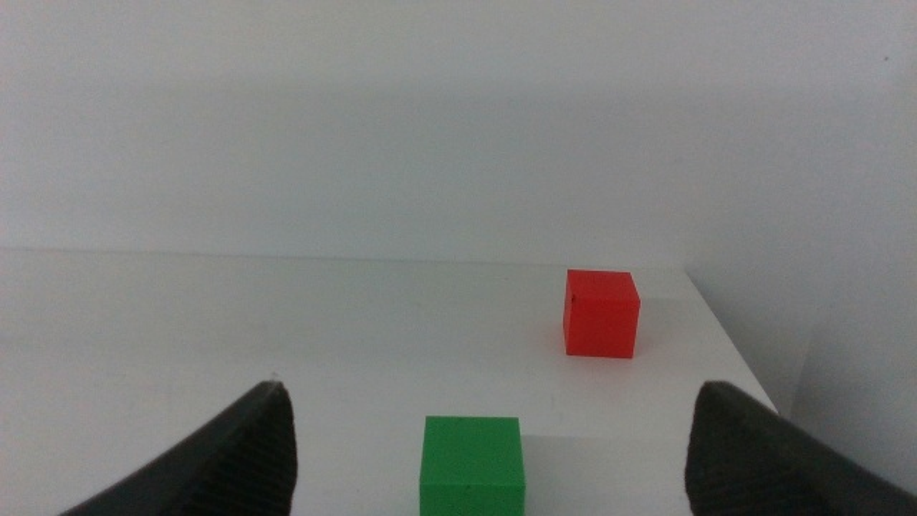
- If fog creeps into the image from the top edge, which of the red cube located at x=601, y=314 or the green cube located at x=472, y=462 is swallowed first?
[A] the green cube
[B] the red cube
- [B]
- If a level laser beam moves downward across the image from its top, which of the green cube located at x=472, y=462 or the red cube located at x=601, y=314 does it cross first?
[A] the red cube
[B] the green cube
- [A]
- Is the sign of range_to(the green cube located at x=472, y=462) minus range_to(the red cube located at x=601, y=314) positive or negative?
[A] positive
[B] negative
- [B]
